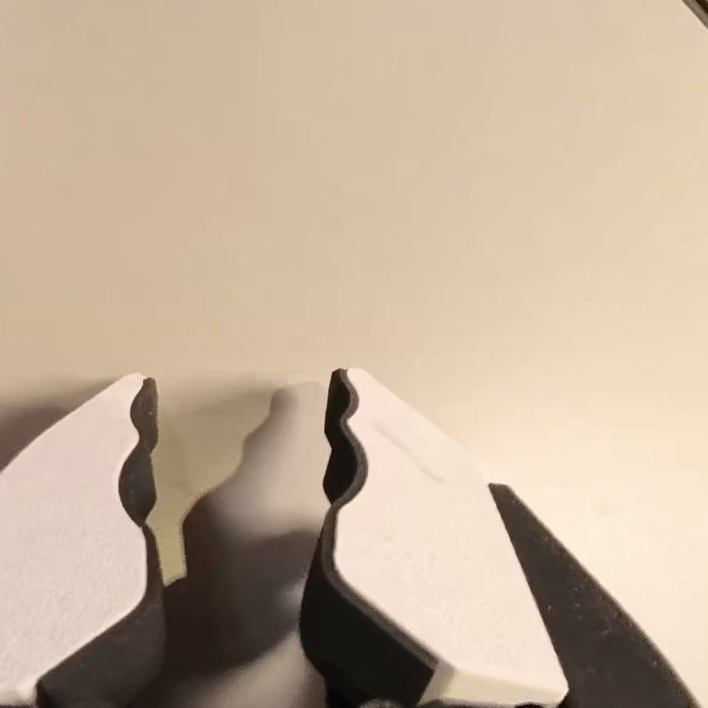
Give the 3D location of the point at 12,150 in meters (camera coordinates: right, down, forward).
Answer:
(-0.097, -0.057, 0.149)

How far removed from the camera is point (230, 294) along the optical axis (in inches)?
6.28

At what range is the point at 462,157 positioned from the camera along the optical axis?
20.8cm

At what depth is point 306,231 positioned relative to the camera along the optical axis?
0.176 meters

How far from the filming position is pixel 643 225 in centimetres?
22.8

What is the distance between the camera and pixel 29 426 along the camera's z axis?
126mm

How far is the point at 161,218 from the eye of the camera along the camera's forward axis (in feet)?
0.522

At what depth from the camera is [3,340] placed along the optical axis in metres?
0.131

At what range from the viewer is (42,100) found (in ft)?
0.516

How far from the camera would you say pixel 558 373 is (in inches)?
7.61

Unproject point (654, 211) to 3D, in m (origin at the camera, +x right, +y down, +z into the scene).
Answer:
(0.103, -0.049, 0.232)

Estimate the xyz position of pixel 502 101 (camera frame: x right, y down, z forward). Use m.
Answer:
(0.049, -0.087, 0.224)
